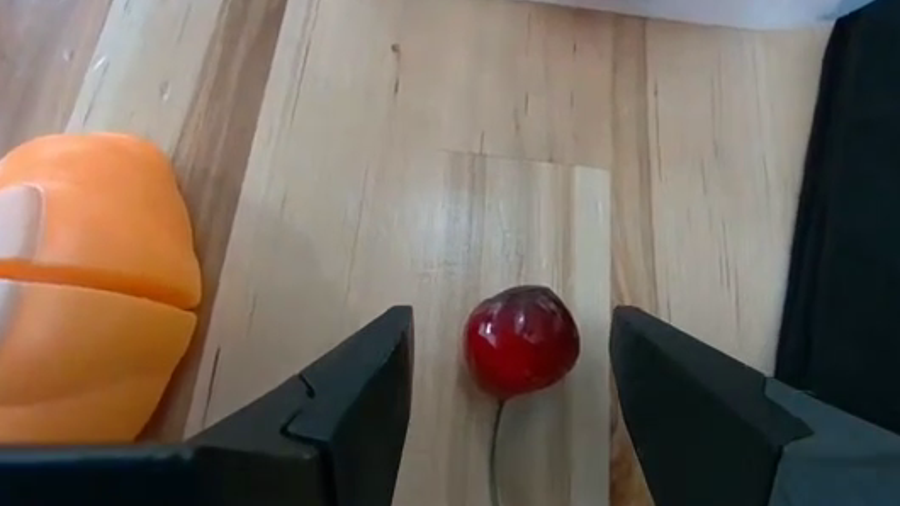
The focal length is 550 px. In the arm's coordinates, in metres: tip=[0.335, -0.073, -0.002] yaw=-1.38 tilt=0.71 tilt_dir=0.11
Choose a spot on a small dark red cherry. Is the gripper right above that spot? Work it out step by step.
Small dark red cherry: at (522, 338)
Spot straight below the gripper: (522, 335)
Gap right in the image ≈ -0.001 m
Gap up in the image ≈ -0.002 m
Image right, in the arm's axes = (cos(yaw), sin(yaw)) = (cos(-1.38), sin(-1.38)) = (0.190, -0.982)
Image up, in the arm's axes = (-sin(yaw), cos(yaw)) = (0.982, 0.190)
Move = gap right × image right + gap up × image up = -0.001 × (0.190, -0.982) + (-0.002) × (0.982, 0.190) = (-0.002, 0.001) m
Goal = tip + move = (0.335, -0.073) + (-0.002, 0.001) = (0.333, -0.072) m
Length of the move = √((-0.002)² + 0.001²) = 0.002 m
Lined up (within 0.02 m)? 0.002 < 0.02, so yes
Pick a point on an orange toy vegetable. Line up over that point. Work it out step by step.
Orange toy vegetable: at (51, 284)
Spot straight below the gripper: (522, 335)
Gap right in the image ≈ -0.080 m
Gap up in the image ≈ 0.003 m
Image right, in the arm's axes = (cos(yaw), sin(yaw)) = (cos(-1.38), sin(-1.38)) = (0.190, -0.982)
Image up, in the arm's axes = (-sin(yaw), cos(yaw)) = (0.982, 0.190)
Move = gap right × image right + gap up × image up = -0.080 × (0.190, -0.982) + 0.003 × (0.982, 0.190) = (-0.012, 0.079) m
Goal = tip + move = (0.335, -0.073) + (-0.012, 0.079) = (0.323, 0.006) m
Length of the move = √((-0.012)² + 0.079²) = 0.080 m
Lined up before moving (within 0.02 m)? 0.080 ≥ 0.02, so no
